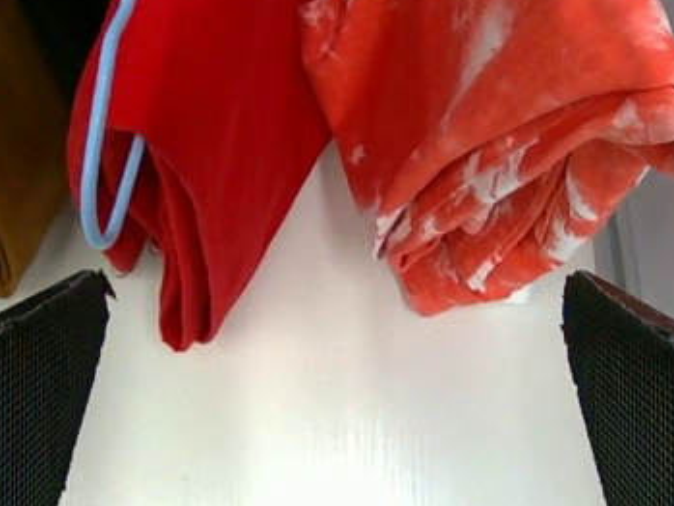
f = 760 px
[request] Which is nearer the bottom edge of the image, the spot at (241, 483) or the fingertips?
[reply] the spot at (241, 483)
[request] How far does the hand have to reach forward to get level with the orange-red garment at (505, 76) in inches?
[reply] 5.5 inches
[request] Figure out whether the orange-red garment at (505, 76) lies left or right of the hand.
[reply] right
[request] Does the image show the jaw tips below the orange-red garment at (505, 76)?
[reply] yes
